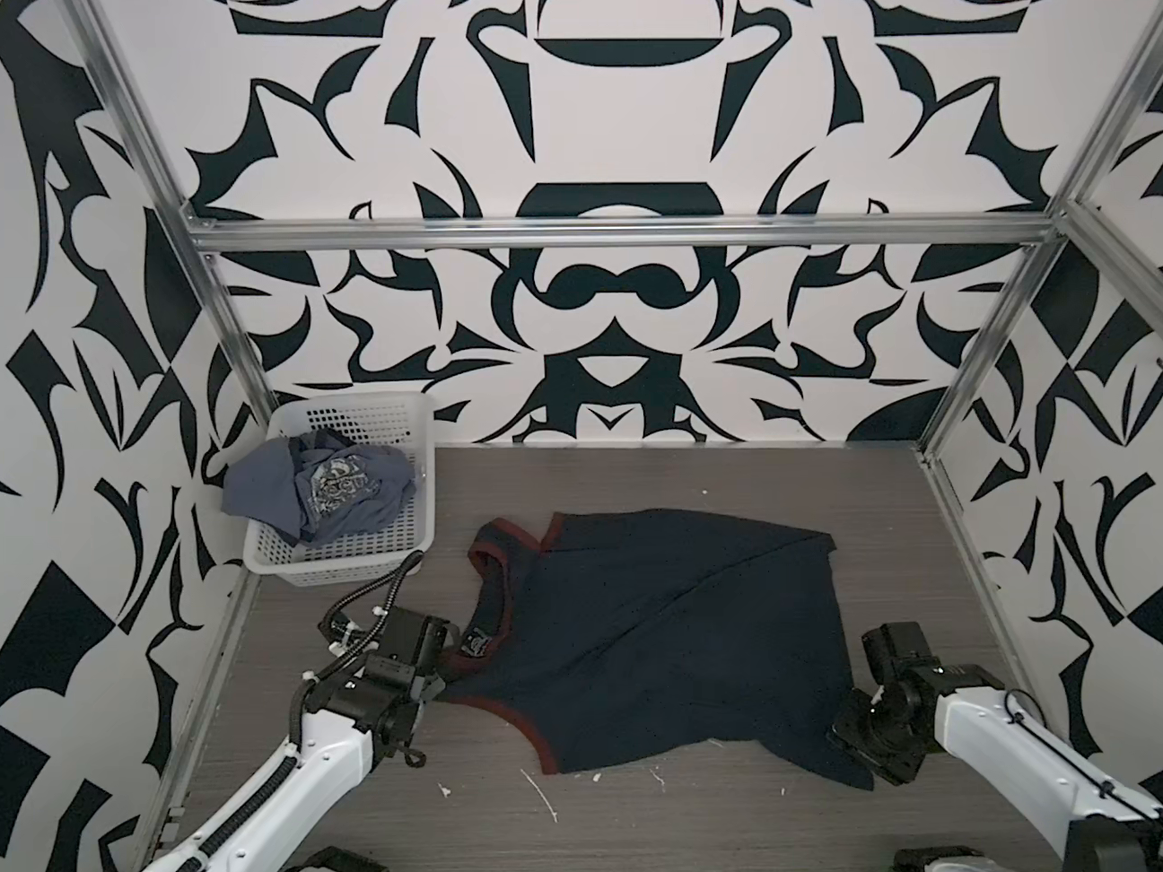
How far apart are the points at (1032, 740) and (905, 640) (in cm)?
19.2
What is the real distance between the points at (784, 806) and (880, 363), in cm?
73.6
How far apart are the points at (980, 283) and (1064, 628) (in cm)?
52.0
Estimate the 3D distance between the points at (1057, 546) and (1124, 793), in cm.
58.8
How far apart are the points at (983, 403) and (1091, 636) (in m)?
0.425
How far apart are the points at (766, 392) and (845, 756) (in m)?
0.640
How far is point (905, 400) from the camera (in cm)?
120.6
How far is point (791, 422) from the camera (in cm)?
125.0
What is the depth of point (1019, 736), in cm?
54.3
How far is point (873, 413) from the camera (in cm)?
123.0
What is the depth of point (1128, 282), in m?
0.803
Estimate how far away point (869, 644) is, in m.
0.758
